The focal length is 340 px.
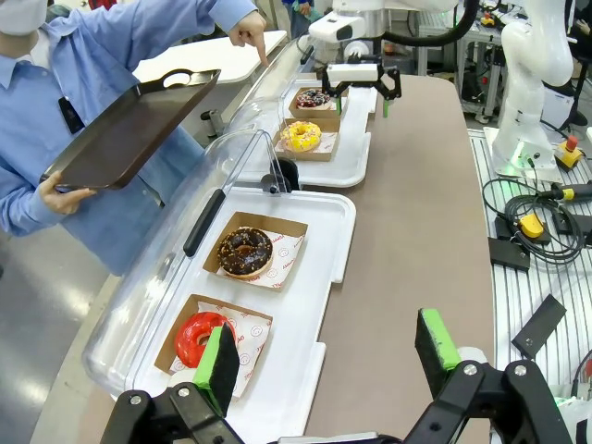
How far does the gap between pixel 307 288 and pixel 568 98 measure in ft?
7.365

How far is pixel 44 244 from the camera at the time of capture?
6.515ft

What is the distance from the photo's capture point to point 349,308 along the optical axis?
0.486 meters

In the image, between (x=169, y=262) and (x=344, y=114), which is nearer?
(x=169, y=262)

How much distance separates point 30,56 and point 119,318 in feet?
1.754

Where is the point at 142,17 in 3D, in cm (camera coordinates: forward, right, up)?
(50.8, -29.2, 40.2)

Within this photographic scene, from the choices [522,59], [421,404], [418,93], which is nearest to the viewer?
[421,404]

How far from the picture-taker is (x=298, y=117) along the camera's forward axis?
0.826 metres

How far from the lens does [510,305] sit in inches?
22.93

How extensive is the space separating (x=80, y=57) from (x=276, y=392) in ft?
2.261

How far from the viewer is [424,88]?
88.5cm

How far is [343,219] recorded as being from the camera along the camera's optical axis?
1.883ft

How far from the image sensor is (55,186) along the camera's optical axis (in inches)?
17.08

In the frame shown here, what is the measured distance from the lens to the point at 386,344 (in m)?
0.440

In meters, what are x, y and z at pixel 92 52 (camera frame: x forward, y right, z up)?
(0.529, -0.413, 0.355)

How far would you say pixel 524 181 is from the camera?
0.781 meters

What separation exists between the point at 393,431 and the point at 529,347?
0.353 metres

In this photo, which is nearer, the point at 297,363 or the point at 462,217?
the point at 297,363

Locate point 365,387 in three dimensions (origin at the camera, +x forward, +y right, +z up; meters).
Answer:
(0.405, 0.094, -0.213)

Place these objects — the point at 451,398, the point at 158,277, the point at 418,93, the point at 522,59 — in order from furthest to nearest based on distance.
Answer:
the point at 418,93 > the point at 522,59 > the point at 158,277 > the point at 451,398

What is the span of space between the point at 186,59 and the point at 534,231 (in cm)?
164.7

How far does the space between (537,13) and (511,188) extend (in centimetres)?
47.5
